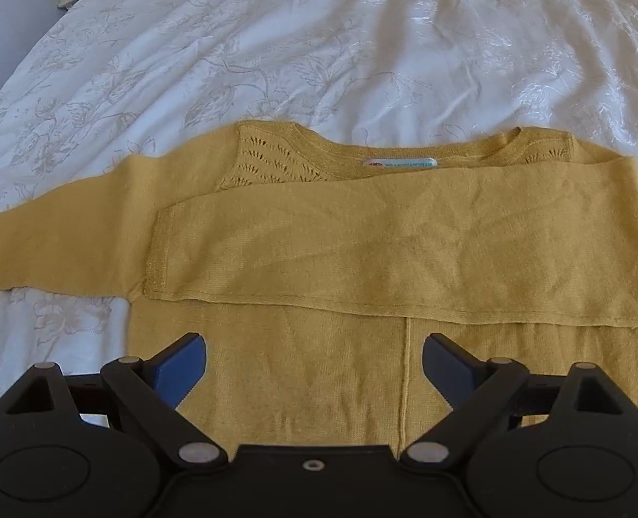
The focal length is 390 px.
[request] what is distance of the mustard sweater at pixel column 363, row 241 to the camera
[reply] roughly 27.3 centimeters
[request] Where along the depth axis is pixel column 327, row 301, counting from the camera?
[reply] roughly 25.8 centimeters
[request] Give me the direct distance from the mustard sweater at pixel column 363, row 241 to pixel column 93, row 70.
[reply] roughly 50.9 centimeters
[request] How far away from the viewer does the white floral bedspread at pixel column 311, row 39 sit?
[reply] roughly 40.1 centimeters
[request] Okay, pixel column 626, row 163 versus pixel column 594, row 79: which one's closer to the camera?
[reply] pixel column 626, row 163
[request] How far from the camera would you say pixel column 16, row 124 is?
[reply] roughly 45.1 centimeters
[request] how far away is pixel column 93, row 70 from the camera in this shot
[reply] roughly 47.1 centimeters
